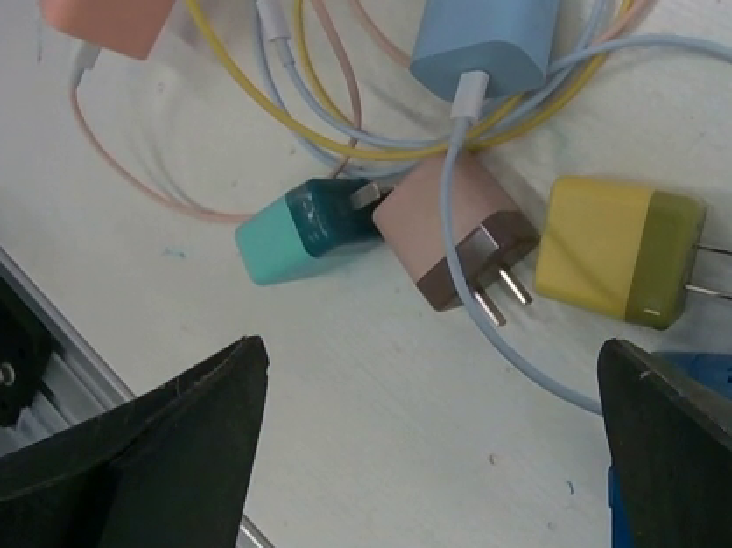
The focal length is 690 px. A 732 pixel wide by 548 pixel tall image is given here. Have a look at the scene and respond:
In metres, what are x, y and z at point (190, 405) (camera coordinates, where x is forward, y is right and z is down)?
(0.108, -0.027, 0.020)

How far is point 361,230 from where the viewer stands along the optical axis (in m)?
0.256

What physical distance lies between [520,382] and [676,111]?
0.357 feet

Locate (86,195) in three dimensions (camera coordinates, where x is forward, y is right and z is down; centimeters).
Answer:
(37.9, -14.7, -4.2)

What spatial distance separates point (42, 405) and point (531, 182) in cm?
32.3

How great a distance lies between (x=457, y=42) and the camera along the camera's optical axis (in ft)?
0.661

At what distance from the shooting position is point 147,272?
0.358 meters

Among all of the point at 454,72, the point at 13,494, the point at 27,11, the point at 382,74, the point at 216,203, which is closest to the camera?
the point at 13,494

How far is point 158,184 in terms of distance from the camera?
0.347 m

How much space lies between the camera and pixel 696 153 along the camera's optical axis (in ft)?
0.683

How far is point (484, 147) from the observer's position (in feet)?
0.812

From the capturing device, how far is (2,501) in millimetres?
66

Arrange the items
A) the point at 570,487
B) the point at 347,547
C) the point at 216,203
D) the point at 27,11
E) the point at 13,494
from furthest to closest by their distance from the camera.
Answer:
the point at 27,11 > the point at 216,203 > the point at 347,547 > the point at 570,487 > the point at 13,494

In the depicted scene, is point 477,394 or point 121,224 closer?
point 477,394

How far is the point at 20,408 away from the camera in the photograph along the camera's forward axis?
419 mm

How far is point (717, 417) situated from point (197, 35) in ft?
0.958

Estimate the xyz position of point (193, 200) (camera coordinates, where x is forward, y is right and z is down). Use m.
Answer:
(0.335, -0.081, -0.035)

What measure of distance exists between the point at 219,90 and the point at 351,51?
0.073 meters

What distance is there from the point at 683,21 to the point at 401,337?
0.152 metres

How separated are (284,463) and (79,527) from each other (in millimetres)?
251

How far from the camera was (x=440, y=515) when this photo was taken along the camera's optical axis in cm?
27.6

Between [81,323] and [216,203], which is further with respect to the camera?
[81,323]

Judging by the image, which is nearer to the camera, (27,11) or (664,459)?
(664,459)
